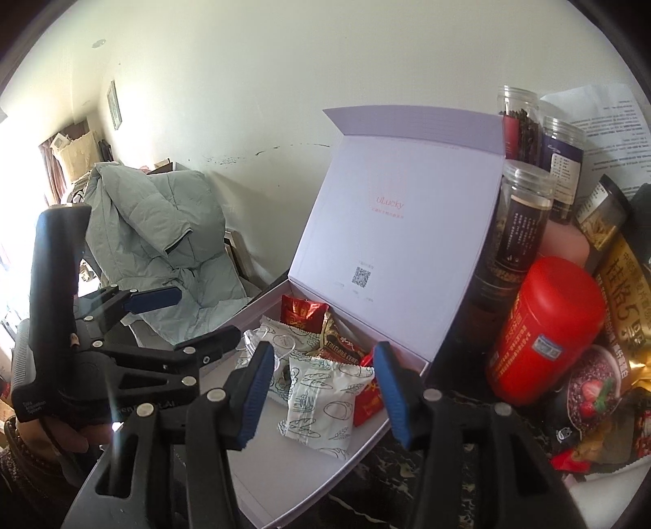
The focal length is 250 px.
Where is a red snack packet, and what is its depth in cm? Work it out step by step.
Location: (306, 315)
Endpoints: (300, 328), (306, 300)
Apparent size = sqrt((306 - 300)^2 + (328 - 300)^2) = 29 px
Physical size ≈ 3.8 cm
Distance = focal length * physical size / apparent size = 250 * 3.8 / 29 = 32.8 cm
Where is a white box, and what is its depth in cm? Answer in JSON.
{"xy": [403, 208], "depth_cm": 25.2}
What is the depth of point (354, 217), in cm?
29.1
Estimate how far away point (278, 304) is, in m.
0.35
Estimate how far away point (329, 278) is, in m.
0.31
